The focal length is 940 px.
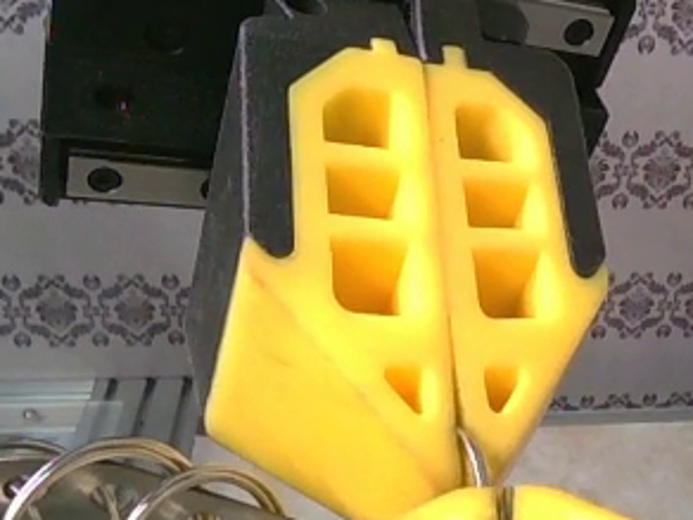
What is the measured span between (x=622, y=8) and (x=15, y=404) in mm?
711

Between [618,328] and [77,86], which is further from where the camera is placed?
[618,328]

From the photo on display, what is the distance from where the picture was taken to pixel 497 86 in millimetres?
138

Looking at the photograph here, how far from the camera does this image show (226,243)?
12.6cm

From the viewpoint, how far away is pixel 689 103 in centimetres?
68.4

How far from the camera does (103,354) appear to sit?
813 millimetres

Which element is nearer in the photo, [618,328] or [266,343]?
[266,343]

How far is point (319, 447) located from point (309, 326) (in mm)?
17

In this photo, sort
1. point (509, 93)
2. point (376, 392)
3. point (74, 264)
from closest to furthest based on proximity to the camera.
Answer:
point (376, 392)
point (509, 93)
point (74, 264)

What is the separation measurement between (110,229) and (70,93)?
1.974 ft

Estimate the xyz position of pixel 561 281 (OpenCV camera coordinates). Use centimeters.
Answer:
(2.9, 0.3, 12.5)

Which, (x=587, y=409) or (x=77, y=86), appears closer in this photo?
(x=77, y=86)

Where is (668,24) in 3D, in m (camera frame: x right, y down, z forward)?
(0.235, -0.172, 0.650)

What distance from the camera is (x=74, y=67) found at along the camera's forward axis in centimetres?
15.7

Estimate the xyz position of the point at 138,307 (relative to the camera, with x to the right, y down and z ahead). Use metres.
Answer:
(-0.162, 0.036, 0.788)

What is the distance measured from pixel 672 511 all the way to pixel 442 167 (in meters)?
0.638

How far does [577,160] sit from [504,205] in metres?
0.014

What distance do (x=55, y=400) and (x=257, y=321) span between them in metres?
0.725

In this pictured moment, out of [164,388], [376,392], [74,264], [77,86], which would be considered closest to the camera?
[376,392]

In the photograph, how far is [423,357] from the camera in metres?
0.114

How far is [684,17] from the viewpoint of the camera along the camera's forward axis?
2.122 feet

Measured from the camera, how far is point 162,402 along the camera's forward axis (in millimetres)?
801

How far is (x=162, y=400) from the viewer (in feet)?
2.639
